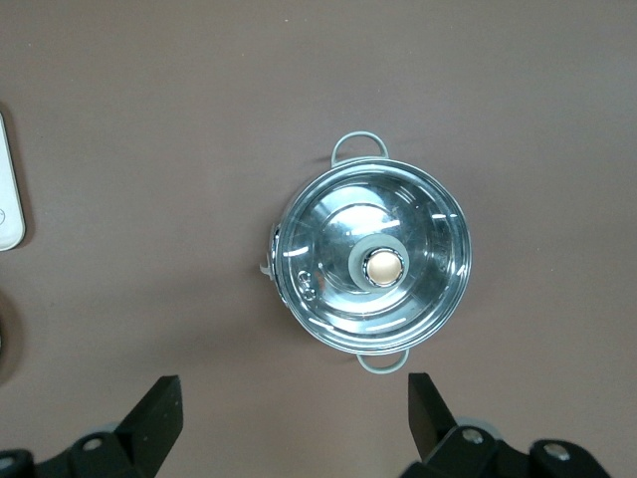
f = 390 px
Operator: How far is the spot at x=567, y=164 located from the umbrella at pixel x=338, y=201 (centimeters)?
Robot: This photo doesn't show any umbrella.
Operator: Between the spot at x=576, y=419 and the pot, what's closest to the camera?
Robot: I'd say the pot.
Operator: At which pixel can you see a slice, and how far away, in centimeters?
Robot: I'd need a view that shows the slice, and this one doesn't.
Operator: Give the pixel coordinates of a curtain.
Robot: This image doesn't seem to have a curtain in it.
